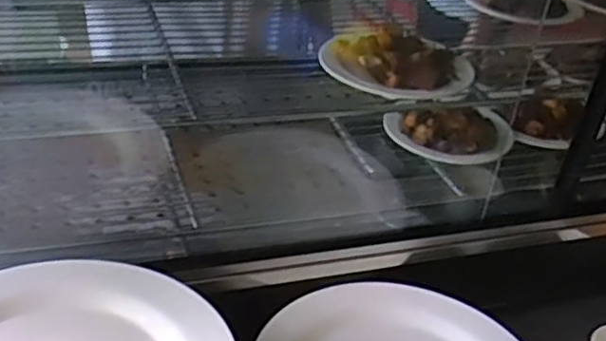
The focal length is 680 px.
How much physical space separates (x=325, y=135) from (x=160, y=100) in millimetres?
212

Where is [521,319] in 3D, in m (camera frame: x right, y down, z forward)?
(0.259, 0.177, 0.795)

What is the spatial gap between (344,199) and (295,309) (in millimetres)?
180

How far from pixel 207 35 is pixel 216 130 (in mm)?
354

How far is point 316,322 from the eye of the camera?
0.608m

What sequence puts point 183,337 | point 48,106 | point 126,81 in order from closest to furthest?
1. point 183,337
2. point 48,106
3. point 126,81

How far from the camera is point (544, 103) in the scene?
2.733 feet

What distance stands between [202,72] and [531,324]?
1.760ft

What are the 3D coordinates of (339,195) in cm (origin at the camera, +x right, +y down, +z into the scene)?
(4.1, 2.8, 75.9)

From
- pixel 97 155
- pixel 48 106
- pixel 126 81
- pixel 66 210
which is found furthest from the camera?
pixel 126 81

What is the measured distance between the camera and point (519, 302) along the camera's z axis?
793mm

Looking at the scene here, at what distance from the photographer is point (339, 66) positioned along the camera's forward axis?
65.5cm

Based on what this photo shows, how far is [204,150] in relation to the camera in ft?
2.644

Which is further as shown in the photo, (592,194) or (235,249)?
(592,194)

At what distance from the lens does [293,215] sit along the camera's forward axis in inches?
28.50

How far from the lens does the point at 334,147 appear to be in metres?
0.842

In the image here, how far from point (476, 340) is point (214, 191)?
310mm

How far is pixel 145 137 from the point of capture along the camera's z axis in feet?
2.652

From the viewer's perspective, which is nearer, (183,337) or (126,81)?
(183,337)

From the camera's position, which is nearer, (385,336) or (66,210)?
(385,336)

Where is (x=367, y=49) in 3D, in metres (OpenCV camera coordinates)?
(0.062, -0.116, 0.660)

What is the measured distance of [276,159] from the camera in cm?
81.0

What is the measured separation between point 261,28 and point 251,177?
45.6 centimetres
